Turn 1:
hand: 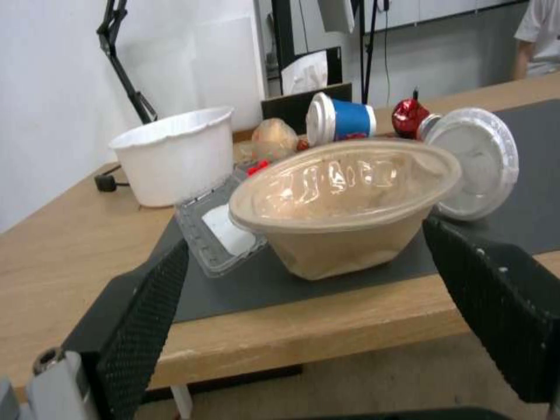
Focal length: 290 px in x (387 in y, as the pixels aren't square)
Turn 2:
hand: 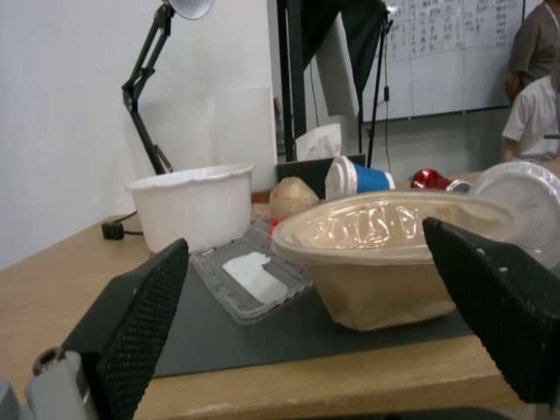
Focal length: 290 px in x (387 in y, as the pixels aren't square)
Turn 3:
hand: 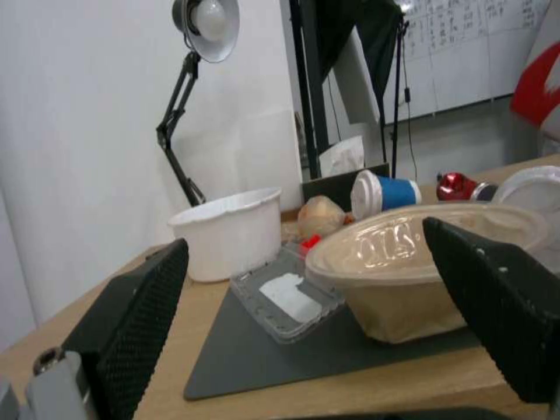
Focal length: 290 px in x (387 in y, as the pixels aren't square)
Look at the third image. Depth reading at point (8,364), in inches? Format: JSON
{"answer_in": 16.1}
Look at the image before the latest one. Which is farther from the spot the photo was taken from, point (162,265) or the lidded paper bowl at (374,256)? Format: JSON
{"answer": "lidded paper bowl at (374,256)"}
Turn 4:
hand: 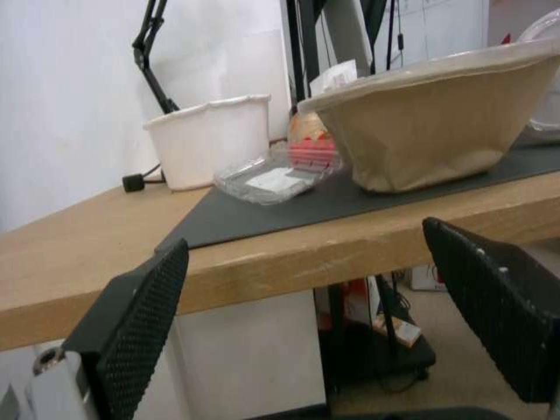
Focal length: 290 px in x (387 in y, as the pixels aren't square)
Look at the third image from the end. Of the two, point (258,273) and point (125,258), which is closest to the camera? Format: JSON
{"answer": "point (258,273)"}
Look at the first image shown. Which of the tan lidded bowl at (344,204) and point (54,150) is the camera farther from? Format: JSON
{"answer": "point (54,150)"}
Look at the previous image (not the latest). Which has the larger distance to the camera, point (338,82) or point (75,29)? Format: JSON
{"answer": "point (338,82)"}
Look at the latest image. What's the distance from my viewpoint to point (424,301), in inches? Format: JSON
{"answer_in": 58.2}
